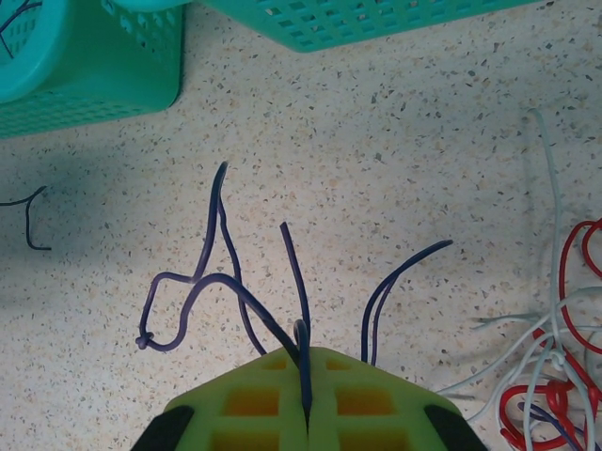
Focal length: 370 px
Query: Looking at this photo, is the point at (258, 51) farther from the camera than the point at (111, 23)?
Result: yes
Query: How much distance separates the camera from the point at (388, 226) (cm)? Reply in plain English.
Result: It's 18.5 cm away.
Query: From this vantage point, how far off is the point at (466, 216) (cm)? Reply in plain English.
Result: 17.3 cm, roughly.
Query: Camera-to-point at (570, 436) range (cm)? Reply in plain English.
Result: That's 14.1 cm.
